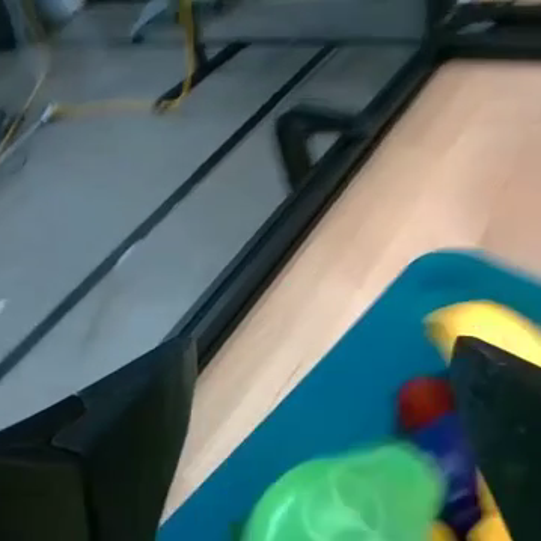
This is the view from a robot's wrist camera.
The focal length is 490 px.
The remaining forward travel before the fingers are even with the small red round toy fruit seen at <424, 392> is 7.6 cm.
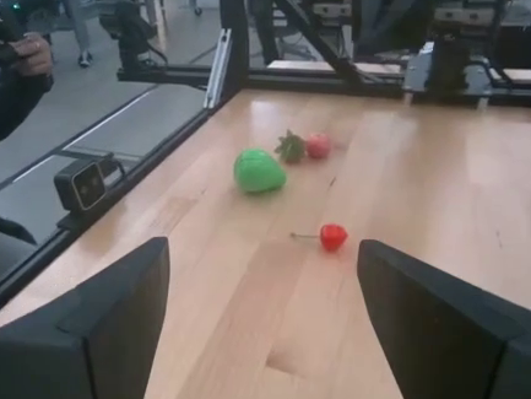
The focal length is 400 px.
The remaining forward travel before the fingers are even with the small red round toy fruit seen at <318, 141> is 41.5 cm.
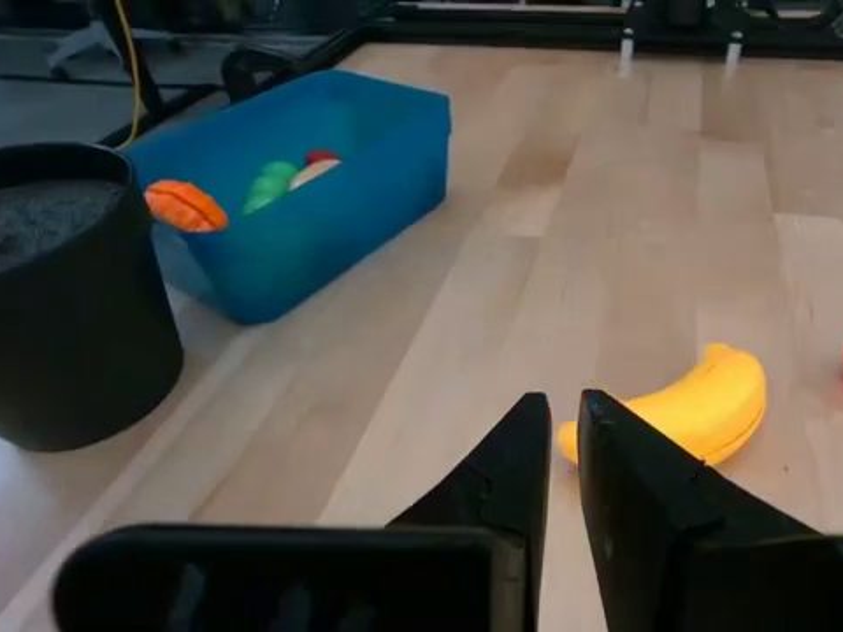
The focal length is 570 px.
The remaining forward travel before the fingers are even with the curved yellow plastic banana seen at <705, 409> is 9.4 cm.
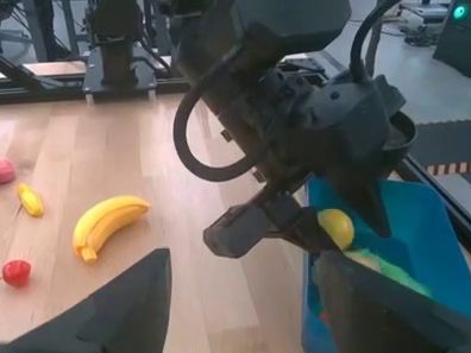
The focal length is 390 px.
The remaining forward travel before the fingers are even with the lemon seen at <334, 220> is 25.8 cm.
